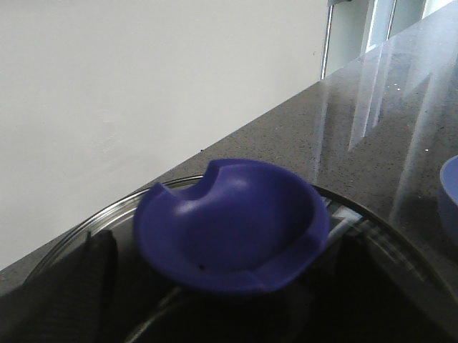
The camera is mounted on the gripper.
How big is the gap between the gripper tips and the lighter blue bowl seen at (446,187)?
My estimate: 275 mm.
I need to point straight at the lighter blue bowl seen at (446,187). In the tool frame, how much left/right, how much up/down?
It's 194 mm to the right and 63 mm down in the gripper's frame.
